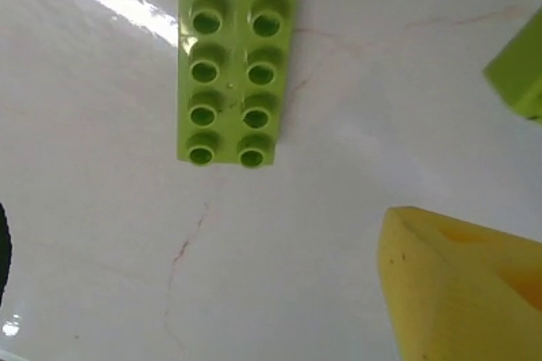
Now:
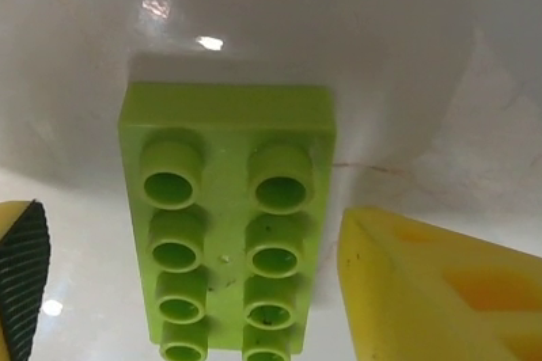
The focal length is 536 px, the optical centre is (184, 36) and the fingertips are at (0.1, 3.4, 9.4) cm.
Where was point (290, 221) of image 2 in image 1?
[271, 52]
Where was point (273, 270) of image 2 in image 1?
[261, 82]
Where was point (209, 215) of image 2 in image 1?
[226, 52]
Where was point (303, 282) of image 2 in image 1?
[277, 100]
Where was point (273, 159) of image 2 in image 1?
[264, 8]
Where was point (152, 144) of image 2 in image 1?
[198, 3]
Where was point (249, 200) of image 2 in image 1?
[249, 39]
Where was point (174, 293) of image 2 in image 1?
[201, 103]
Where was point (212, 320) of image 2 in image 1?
[218, 137]
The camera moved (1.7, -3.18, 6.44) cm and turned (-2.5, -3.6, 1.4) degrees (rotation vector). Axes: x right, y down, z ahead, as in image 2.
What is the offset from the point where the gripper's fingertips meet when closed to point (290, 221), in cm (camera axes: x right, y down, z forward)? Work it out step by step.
Same point in image 1: (271, 52)
Lens distortion: small
Without the rotation = (271, 52) rotated by (2.5, 3.6, -1.4) degrees = (306, 26)
Parallax in y = 26 - 221 = -195 px
Pixels from centre = 26 - 36 = -10 px
Depth = (focal length · move down - pixels from centre · move ahead) / parallax = (536 · (-3.18) - (-10) · 6.44) / (-195) = (-1704.48 - (-64.4)) / (-195) = -1640.08 / (-195) = 8.4 cm
Right of the camera = (x - centre x) · depth / focal length = (290 - 184) · 8.4 / 536 = 1.7 cm
Down from the camera = (y - centre y) · depth / focal length = (221 - 36) · 8.4 / 536 = 2.9 cm
From the fingertips = (right, down, depth) - fingertips = (1.7, 2.9, 8.4) - (0.1, 3.4, 9.4) = (1.6, -0.5, -1.0) cm
Would closing now pinch that exact spot? yes
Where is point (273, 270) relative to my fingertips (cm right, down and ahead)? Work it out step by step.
Same point in image 1: (261, 82)
Lens distortion: small
Without the rotation = (261, 82) rotated by (2.5, 3.6, -1.4) degrees = (296, 57)
Parallax in y = 57 - 270 = -213 px
Pixels from centre = 57 - 36 = 21 px
Depth = (focal length · move down - pixels from centre · move ahead) / parallax = (536 · (-3.18) - 21 · 6.44) / (-213) = (-1704.48 - 135.24) / (-213) = -1839.72 / (-213) = 8.6 cm
Right of the camera = (x - centre x) · depth / focal length = (273 - 184) · 8.6 / 536 = 1.4 cm
Down from the camera = (y - centre y) · depth / focal length = (270 - 36) · 8.6 / 536 = 3.8 cm
From the fingertips = (right, down, depth) - fingertips = (1.4, 3.8, 8.6) - (0.1, 3.4, 9.4) = (1.3, 0.4, -0.8) cm
Would closing now pinch that exact spot? yes
